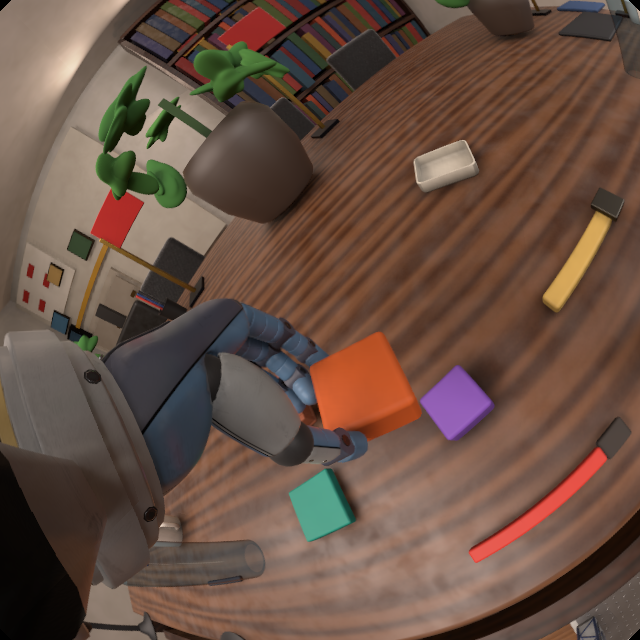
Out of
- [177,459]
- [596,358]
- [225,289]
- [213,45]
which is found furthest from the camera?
[213,45]

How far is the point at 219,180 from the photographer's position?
52.5cm

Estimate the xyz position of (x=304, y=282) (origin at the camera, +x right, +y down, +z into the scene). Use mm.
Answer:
(-28, -69, 487)

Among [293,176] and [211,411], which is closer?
[211,411]

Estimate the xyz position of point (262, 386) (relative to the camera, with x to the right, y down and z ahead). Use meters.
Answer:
(-0.018, 0.021, 0.080)

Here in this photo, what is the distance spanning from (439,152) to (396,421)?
43.1 centimetres

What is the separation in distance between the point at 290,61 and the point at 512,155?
3050 millimetres

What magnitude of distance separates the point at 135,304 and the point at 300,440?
7.289 feet

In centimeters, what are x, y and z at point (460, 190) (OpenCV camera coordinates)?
(20.4, -18.8, 32.0)

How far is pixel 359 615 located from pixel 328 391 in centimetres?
29.5

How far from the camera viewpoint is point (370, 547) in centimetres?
20.9

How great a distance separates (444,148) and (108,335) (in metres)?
4.553

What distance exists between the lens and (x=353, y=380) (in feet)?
0.458

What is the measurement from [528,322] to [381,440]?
0.196 m

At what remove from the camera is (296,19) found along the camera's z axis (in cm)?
158.9

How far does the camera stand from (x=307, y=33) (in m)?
1.712

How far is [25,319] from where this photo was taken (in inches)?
93.62

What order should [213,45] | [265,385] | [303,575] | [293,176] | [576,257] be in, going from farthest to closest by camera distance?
[213,45] → [293,176] → [303,575] → [576,257] → [265,385]

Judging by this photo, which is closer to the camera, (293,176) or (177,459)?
(177,459)

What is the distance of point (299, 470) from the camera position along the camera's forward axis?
1.046ft

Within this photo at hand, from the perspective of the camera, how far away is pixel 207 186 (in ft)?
1.768

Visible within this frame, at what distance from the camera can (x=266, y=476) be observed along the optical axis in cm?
35.2

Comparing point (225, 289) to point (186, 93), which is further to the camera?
point (186, 93)
